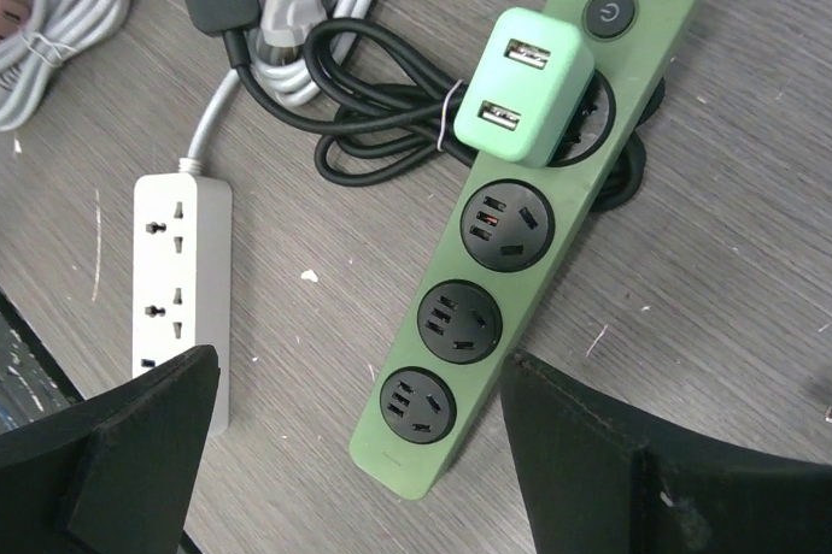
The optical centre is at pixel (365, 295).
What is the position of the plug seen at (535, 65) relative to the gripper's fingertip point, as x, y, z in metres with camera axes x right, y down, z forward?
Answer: 0.052, -0.083, -0.002
